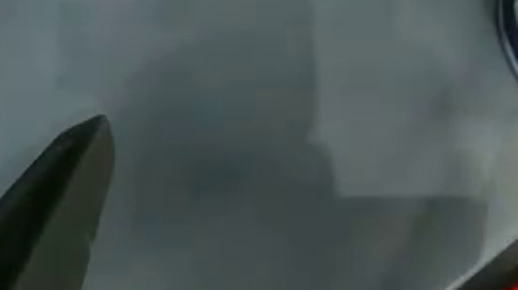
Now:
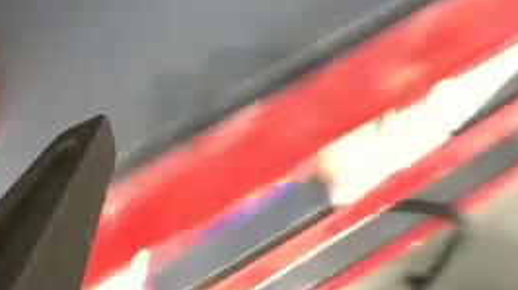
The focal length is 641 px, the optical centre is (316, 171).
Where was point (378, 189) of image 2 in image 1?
out of view
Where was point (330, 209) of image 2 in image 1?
out of view
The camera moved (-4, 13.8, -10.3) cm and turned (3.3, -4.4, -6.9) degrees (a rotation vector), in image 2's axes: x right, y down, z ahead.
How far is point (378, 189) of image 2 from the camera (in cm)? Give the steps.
Same point in image 1: out of view, so can't triangulate
Depth ≈ 66.3 cm
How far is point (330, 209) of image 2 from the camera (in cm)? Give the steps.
Same point in image 1: out of view, so can't triangulate
Depth ≈ 65.9 cm
